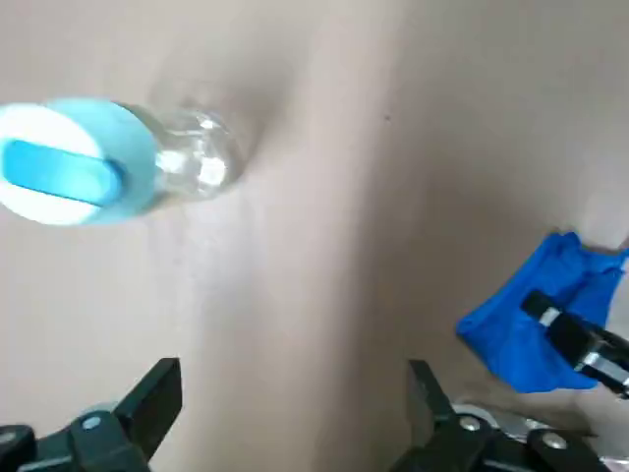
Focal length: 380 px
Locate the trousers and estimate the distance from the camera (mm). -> Not found.
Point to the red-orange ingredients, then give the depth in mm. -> No red-orange ingredients in view.
Tell me how far into the scene the point at x=494, y=340 sits, measured from the camera. -> About 389 mm.
So how far away from us is the point at x=539, y=382 in this picture? -> About 395 mm.
distance from camera to the light-blue cap? -> About 167 mm.
